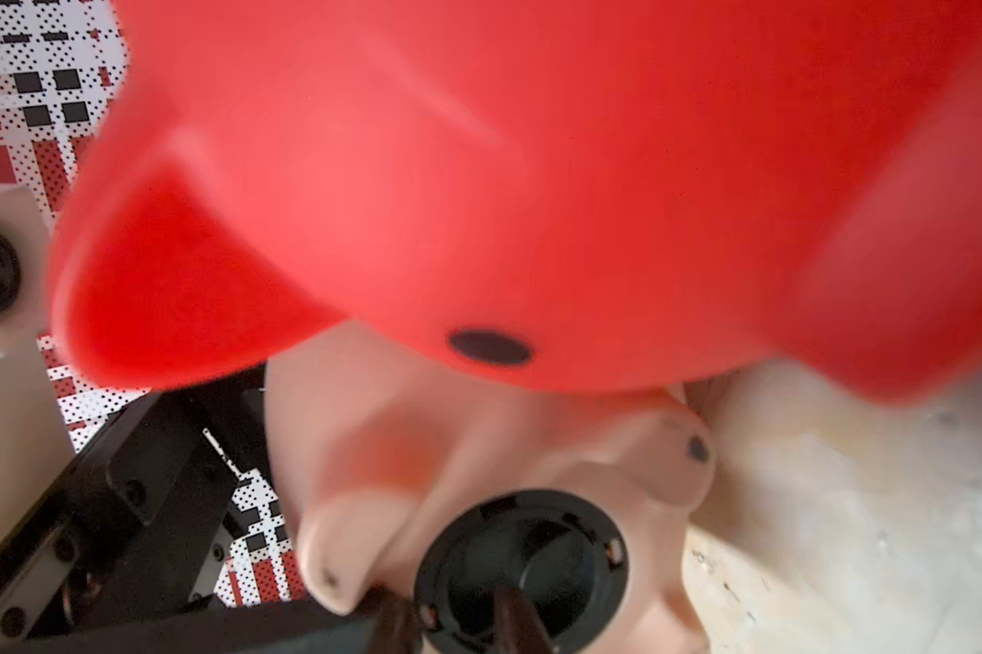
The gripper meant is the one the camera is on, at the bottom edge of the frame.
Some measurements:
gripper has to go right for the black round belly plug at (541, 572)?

Yes

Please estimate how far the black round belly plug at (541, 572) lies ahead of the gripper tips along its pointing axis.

~1.4cm

